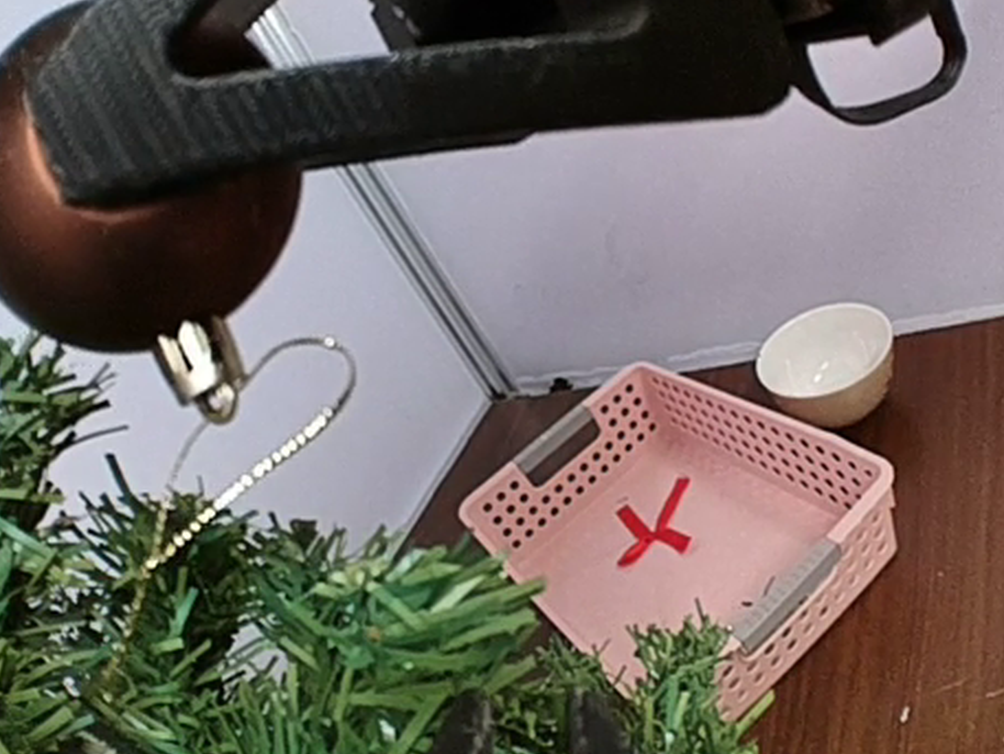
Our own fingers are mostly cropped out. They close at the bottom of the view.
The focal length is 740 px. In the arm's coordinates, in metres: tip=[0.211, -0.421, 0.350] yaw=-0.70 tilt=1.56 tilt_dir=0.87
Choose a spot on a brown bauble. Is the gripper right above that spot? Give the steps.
Brown bauble: pixel (104, 282)
Going straight down, the gripper lands at: (530, 723)
Error right in the image ~ -0.012 m
Error up in the image ~ 0.006 m
Image right, in the arm's axes = (cos(yaw), sin(yaw)) = (cos(-0.70), sin(-0.70)) = (0.765, -0.644)
Image up, in the arm's axes = (-sin(yaw), cos(yaw)) = (0.644, 0.765)
Move = error right * image right + error up * image up = -0.012 * (0.765, -0.644) + 0.006 * (0.644, 0.765) = (-0.005, 0.012) m
New position = tip + move = (0.211, -0.421) + (-0.005, 0.012) = (0.206, -0.409) m
Length of the move = sqrt((-0.005)**2 + 0.012**2) = 0.013 m
Lined up (within 0.02 m)? 0.013 < 0.02, so yes
